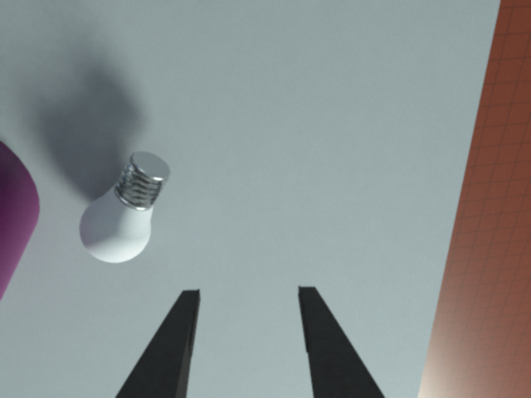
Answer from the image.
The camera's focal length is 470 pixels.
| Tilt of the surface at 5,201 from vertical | 0 deg |
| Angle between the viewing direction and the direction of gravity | 35 deg |
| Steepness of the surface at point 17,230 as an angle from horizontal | 90 deg |
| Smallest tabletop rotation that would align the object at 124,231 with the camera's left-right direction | 58 deg |
